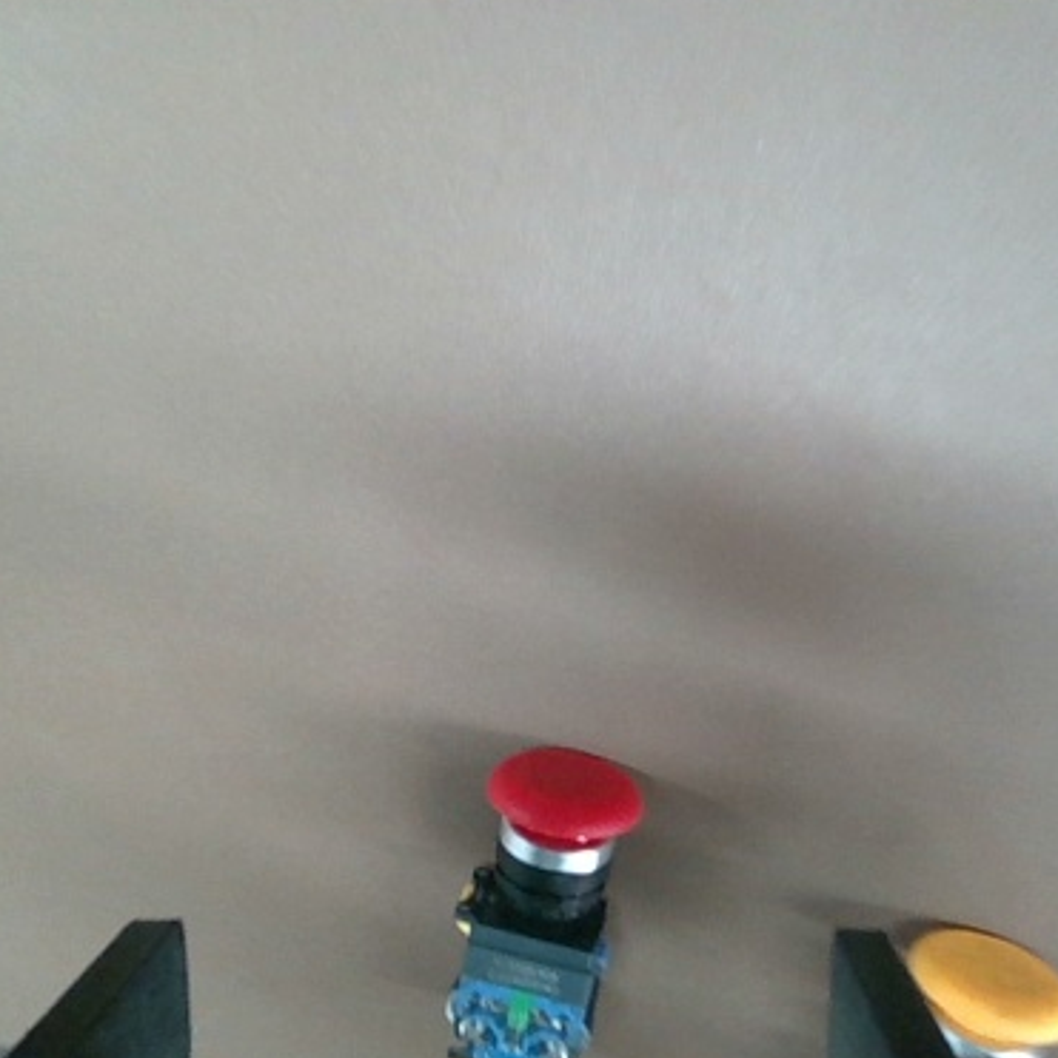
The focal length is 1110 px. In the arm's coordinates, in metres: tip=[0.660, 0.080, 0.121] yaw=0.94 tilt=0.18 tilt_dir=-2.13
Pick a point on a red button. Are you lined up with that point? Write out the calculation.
Red button: pixel (568, 799)
Going straight down, the gripper lands at: (631, 722)
Gap right in the picture ≈ -0.011 m
Gap up in the picture ≈ -0.013 m
Picture right, in the arm's axes = (cos(yaw), sin(yaw)) = (cos(0.94), sin(0.94)) = (0.590, 0.808)
Picture up, in the arm's axes = (-sin(yaw), cos(yaw)) = (-0.808, 0.590)
Move = gap right × picture right + gap up × picture up = -0.011 × (0.590, 0.808) + (-0.013) × (-0.808, 0.590) = (0.004, -0.017) m
New position = tip + move = (0.660, 0.080) + (0.004, -0.017) = (0.664, 0.063) m
Length of the move = √(0.004² + (-0.017)²) = 0.017 m
Lined up (within 0.02 m)? 0.017 < 0.02, so yes
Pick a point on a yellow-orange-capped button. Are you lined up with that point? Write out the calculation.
Yellow-orange-capped button: pixel (993, 990)
Going straight down, the gripper lands at: (631, 722)
Gap right in the picture ≈ 0.089 m
Gap up in the picture ≈ -0.055 m
Picture right, in the arm's axes = (cos(yaw), sin(yaw)) = (cos(0.94), sin(0.94)) = (0.590, 0.808)
Picture up, in the arm's axes = (-sin(yaw), cos(yaw)) = (-0.808, 0.590)
Move = gap right × picture right + gap up × picture up = 0.089 × (0.590, 0.808) + (-0.055) × (-0.808, 0.590) = (0.097, 0.039) m
New position = tip + move = (0.660, 0.080) + (0.097, 0.039) = (0.757, 0.119) m
Length of the move = √(0.097² + 0.039²) = 0.105 m
Lined up (within 0.02 m)? 0.105 ≥ 0.02, so no
